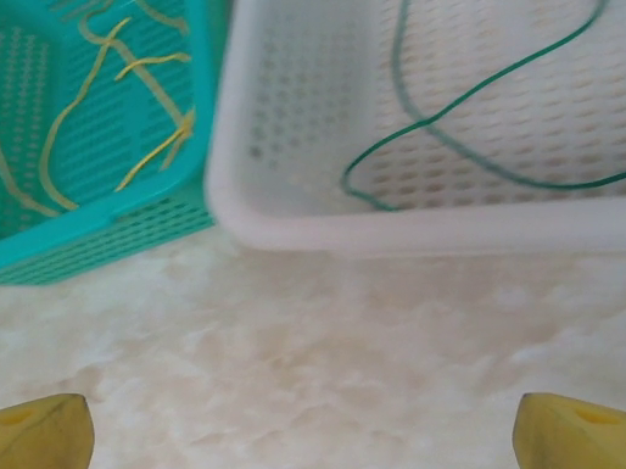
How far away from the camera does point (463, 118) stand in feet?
0.943

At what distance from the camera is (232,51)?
23.9 centimetres

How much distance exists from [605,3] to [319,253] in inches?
8.73

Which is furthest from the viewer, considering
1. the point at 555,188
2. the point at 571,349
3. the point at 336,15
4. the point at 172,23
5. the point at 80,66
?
the point at 80,66

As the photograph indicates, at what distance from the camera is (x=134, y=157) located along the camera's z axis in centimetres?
38.8

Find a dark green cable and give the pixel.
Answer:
(429, 122)

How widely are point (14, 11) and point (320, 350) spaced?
1.397 ft

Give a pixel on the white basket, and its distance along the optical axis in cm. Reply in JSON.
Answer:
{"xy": [423, 225], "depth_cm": 16.6}

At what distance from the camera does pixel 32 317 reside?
37.2cm

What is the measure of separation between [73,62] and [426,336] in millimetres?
430

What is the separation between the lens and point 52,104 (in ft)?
1.503

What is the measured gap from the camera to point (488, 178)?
26.9 cm

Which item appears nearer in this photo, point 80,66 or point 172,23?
point 172,23

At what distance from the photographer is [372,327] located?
0.269 metres

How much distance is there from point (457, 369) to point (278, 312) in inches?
4.28

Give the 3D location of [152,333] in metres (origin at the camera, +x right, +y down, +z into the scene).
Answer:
(-0.109, 0.067, 0.323)

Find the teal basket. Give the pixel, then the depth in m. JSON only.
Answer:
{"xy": [57, 244], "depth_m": 0.247}

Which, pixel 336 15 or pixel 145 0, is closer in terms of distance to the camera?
pixel 336 15

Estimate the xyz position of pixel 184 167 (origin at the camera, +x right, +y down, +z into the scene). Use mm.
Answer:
(-60, -31, 223)

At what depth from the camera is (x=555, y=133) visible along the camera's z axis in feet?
0.865
